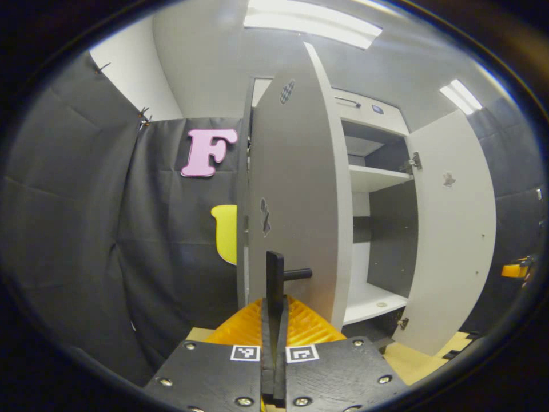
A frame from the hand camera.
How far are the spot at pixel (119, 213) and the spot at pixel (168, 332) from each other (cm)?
33.7

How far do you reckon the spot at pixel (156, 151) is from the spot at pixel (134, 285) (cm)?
35.3

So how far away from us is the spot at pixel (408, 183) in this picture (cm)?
22.2

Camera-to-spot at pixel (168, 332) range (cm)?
27.9

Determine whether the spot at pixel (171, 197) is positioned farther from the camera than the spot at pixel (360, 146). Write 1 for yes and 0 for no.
1

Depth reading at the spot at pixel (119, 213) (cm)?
29.3

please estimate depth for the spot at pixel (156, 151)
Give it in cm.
34.2

